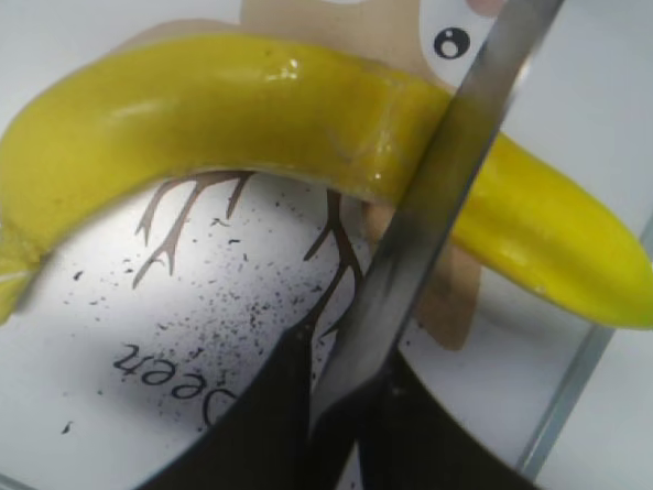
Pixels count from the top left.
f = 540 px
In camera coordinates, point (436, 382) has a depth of 16.9 cm.
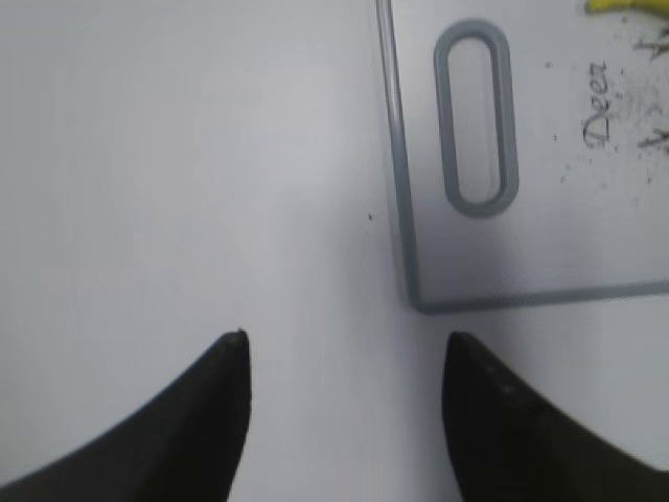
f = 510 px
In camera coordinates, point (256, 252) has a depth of 31.8 cm.
